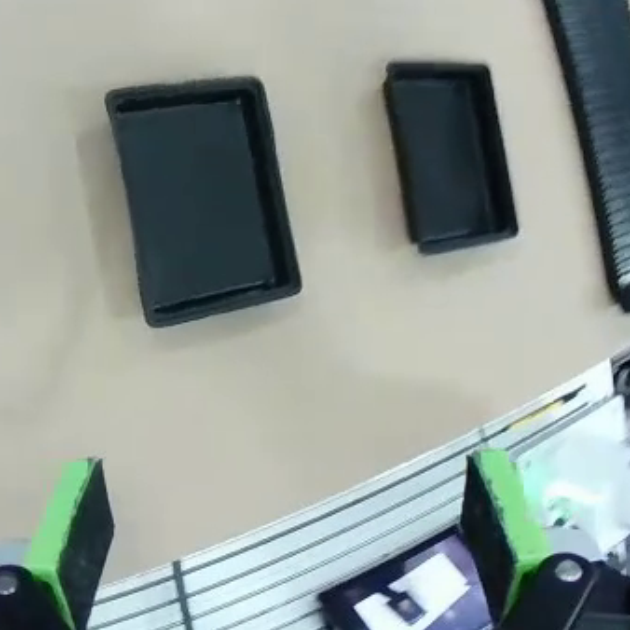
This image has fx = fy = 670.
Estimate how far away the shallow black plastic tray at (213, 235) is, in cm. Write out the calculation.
Actual span ~ 19.0 cm
Opposite edges: (184, 83), (224, 311)
Span in pixels = sqrt((224 - 184)**2 + (311 - 83)**2) = 231 px
Distance = focal length * actual span / span in pixels = 670 * 19.0 / 231 = 55.1 cm
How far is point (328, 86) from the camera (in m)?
0.627
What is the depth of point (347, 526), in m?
0.779
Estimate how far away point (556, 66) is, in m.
0.770
